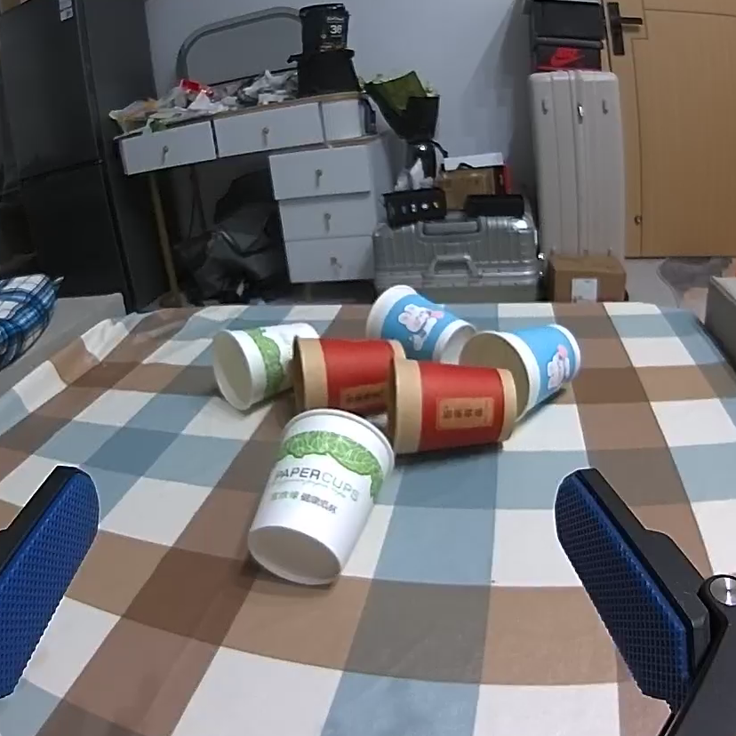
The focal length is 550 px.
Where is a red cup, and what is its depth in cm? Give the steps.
Pixel: (439, 404)
Edge pixels: (453, 364), (453, 448)
Size in pixels = 448 − 364 = 84 px
Real size ≈ 5.5 cm
Depth = focal length × real size ÷ size in pixels = 550 × 5.5 ÷ 84 = 36.0 cm
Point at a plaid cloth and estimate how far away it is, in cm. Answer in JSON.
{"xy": [449, 697], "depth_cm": 19.1}
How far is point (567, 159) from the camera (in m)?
1.478
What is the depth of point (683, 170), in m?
1.750
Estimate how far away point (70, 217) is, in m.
2.004
